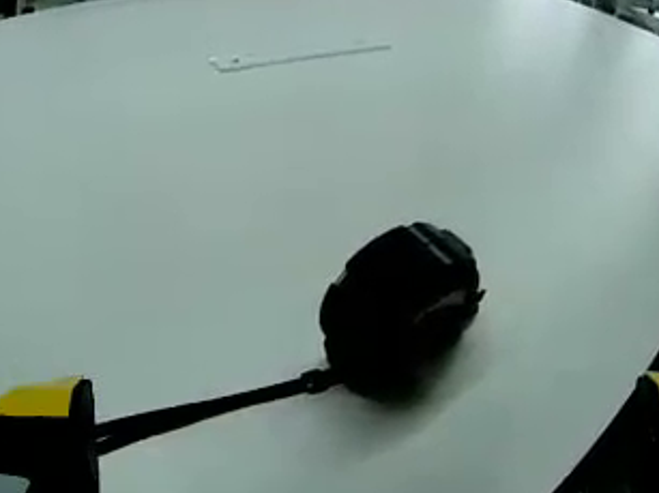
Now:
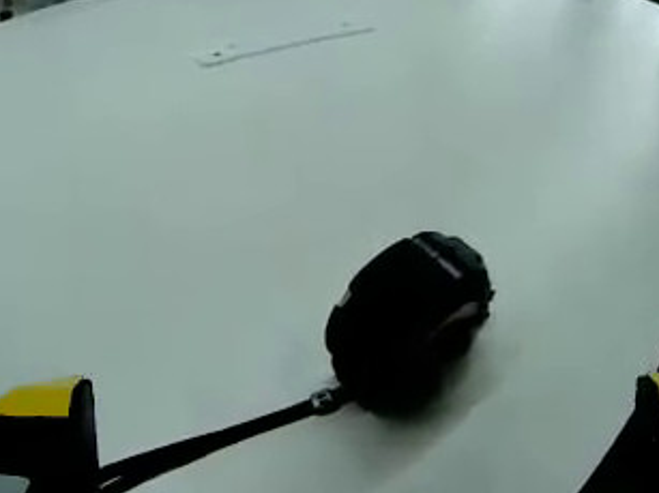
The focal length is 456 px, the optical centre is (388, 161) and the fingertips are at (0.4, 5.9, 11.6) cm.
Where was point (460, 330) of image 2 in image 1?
[450, 319]
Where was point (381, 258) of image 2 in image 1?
[377, 241]
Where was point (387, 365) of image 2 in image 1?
[376, 347]
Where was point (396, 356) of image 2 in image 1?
[384, 338]
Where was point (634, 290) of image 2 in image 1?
[627, 298]
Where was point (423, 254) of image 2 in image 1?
[416, 239]
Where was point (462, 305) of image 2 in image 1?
[450, 292]
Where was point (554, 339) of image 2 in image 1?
[548, 343]
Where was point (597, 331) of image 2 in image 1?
[589, 334]
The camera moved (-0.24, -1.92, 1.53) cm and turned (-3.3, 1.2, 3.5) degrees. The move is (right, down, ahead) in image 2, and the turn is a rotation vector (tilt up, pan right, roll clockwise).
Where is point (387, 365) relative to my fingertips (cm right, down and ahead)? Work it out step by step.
Same point in image 1: (376, 347)
Lens distortion: too large to triangulate
Estimated depth ≈ 19.8 cm
Right of the camera ≈ 0.0 cm
Down from the camera ≈ 9.5 cm
Offset = (right, down, depth) - fingertips = (0.0, 9.5, 19.8) - (0.4, 5.9, 11.6) = (-0.4, 3.6, 8.2) cm
Between the fingers? no
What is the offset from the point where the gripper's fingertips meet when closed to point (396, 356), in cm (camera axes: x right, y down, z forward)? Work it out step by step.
Same point in image 1: (384, 338)
Lens distortion: too large to triangulate
Estimated depth ≈ 19.4 cm
Right of the camera ≈ 0.3 cm
Down from the camera ≈ 8.9 cm
Offset = (right, down, depth) - fingertips = (0.3, 8.9, 19.4) - (0.4, 5.9, 11.6) = (-0.1, 3.0, 7.8) cm
Between the fingers? no
